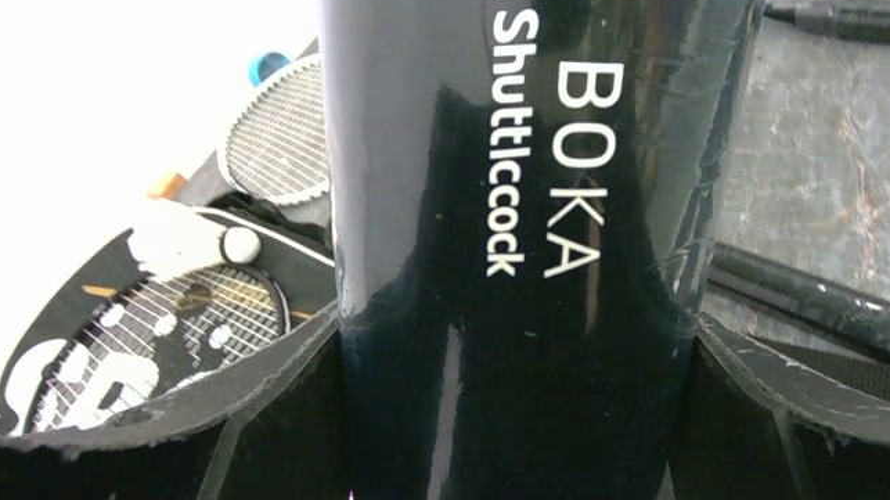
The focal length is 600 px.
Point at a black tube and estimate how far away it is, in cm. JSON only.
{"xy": [540, 14], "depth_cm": 7.0}
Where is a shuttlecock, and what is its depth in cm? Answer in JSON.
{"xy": [182, 244], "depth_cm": 45.6}
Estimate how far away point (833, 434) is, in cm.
6.6
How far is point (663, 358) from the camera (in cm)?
9.4
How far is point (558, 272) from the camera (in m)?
0.081
